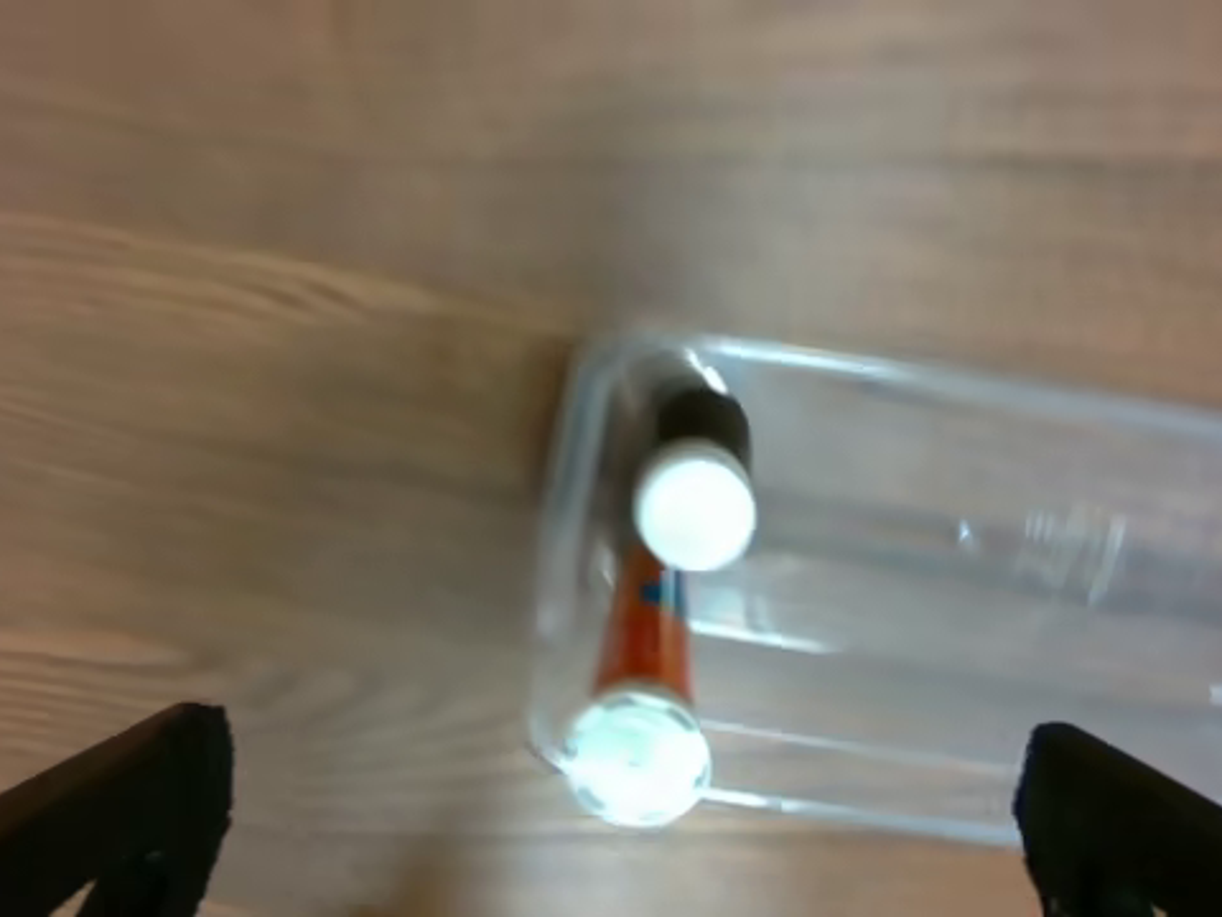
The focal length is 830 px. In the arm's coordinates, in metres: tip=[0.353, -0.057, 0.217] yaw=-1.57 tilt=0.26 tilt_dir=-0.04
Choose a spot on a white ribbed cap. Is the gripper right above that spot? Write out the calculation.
White ribbed cap: pixel (696, 495)
Spot straight below the gripper: (611, 432)
Gap right in the picture ~ 0.020 m
Gap up in the picture ~ 0.004 m
Picture right, in the arm's axes = (cos(yaw), sin(yaw)) = (cos(-1.57), sin(-1.57)) = (0.001, -1.000)
Picture up, in the arm's axes = (-sin(yaw), cos(yaw)) = (1.000, 0.001)
Move = gap right * picture right + gap up * picture up = 0.020 * (0.001, -1.000) + 0.004 * (1.000, 0.001) = (0.004, -0.020) m
New position = tip + move = (0.353, -0.057) + (0.004, -0.020) = (0.357, -0.077) m
Length of the move = sqrt(0.004**2 + (-0.020)**2) = 0.02040 m
Lined up (within 0.02 m)? 0.02040 >= 0.02, so no
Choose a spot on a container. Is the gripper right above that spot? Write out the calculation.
Container: pixel (1131, 569)
Spot straight below the gripper: (611, 432)
Gap right in the picture ~ 0.209 m
Gap up in the picture ~ -0.052 m
Picture right, in the arm's axes = (cos(yaw), sin(yaw)) = (cos(-1.57), sin(-1.57)) = (0.001, -1.000)
Picture up, in the arm's axes = (-sin(yaw), cos(yaw)) = (1.000, 0.001)
Move = gap right * picture right + gap up * picture up = 0.209 * (0.001, -1.000) + (-0.052) * (1.000, 0.001) = (-0.052, -0.209) m
New position = tip + move = (0.353, -0.057) + (-0.052, -0.209) = (0.301, -0.266) m
Length of the move = sqrt((-0.052)**2 + (-0.209)**2) = 0.215 m
Lined up (within 0.02 m)? 0.215 >= 0.02, so no
